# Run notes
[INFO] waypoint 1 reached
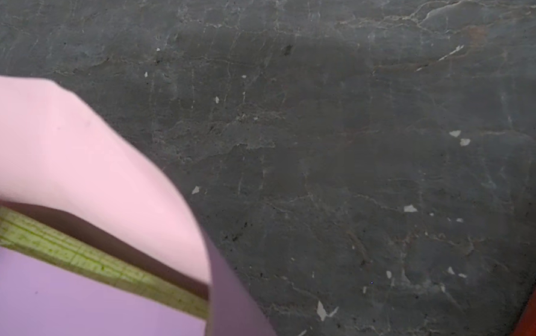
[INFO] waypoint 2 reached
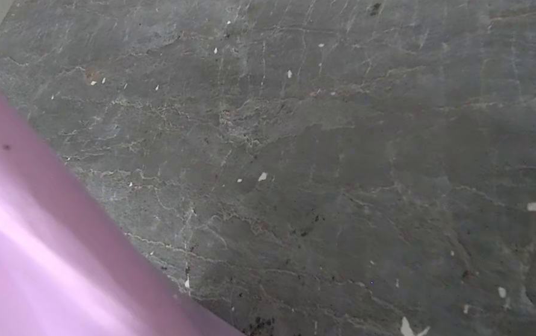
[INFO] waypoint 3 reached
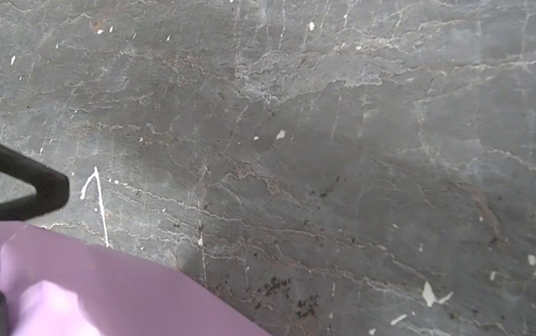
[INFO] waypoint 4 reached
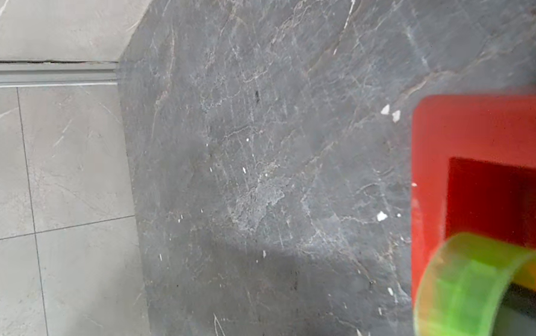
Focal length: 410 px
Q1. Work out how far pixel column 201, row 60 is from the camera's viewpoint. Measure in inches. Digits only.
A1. 16.0

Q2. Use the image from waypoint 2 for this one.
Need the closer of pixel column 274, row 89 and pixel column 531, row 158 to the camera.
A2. pixel column 531, row 158

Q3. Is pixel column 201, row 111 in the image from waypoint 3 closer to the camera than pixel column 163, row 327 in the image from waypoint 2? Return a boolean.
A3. False

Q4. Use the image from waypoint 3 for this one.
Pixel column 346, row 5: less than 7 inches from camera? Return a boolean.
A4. False

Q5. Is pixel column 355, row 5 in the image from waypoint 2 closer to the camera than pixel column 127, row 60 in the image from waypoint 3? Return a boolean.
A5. True

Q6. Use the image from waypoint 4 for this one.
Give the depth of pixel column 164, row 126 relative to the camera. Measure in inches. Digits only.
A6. 21.0

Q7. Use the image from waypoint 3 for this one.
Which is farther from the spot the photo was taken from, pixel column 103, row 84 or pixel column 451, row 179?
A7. pixel column 103, row 84

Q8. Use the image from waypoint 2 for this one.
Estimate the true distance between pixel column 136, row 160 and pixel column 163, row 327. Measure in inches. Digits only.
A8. 9.9

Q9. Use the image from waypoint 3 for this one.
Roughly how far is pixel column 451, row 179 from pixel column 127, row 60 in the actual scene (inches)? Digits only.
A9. 10.0

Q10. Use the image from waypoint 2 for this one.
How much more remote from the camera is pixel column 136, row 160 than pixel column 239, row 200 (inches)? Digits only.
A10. 2.0

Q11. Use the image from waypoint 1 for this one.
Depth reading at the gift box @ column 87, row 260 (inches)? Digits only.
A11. 4.9

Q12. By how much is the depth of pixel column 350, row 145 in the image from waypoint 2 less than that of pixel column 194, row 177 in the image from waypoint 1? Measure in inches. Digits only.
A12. 1.9

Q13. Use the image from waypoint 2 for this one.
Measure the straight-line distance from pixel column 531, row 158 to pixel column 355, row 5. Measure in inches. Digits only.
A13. 5.4

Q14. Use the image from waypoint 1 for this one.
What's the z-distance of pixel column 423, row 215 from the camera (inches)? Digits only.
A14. 9.6

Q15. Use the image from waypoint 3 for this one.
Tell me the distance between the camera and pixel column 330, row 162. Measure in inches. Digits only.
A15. 8.9

